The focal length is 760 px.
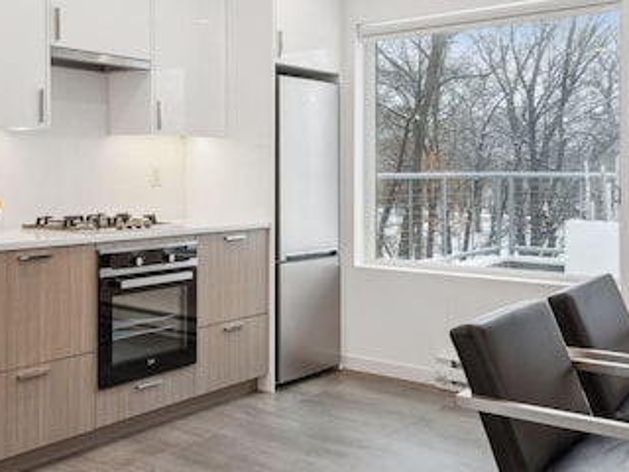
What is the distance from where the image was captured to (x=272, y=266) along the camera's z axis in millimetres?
4257

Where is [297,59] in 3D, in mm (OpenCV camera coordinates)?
(-98, -1002, 4289)

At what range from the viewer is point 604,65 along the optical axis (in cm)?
401

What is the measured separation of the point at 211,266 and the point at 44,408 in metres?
1.13

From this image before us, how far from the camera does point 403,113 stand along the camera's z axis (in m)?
4.66

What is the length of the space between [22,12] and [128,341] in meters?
1.54

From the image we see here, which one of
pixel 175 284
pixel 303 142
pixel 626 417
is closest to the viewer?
pixel 626 417

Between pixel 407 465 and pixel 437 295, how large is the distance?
1.34m

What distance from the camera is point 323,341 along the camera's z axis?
15.2 feet

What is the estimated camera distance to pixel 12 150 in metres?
3.58

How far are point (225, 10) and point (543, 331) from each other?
2674 mm

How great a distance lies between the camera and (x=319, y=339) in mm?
4604

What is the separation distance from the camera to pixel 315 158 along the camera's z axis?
446 cm

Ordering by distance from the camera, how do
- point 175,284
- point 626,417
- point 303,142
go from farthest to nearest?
point 303,142, point 175,284, point 626,417

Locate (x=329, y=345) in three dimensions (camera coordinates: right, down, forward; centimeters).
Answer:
(8, 65, 468)

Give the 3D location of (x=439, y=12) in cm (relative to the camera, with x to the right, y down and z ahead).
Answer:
(70, -126, 432)

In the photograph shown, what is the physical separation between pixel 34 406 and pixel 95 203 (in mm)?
1324

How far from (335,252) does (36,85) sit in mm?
2105

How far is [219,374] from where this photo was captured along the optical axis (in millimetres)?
3964

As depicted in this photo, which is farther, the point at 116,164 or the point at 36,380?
the point at 116,164

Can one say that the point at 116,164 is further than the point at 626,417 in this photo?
Yes

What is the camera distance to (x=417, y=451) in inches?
135

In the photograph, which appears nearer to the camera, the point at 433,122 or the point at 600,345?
the point at 600,345
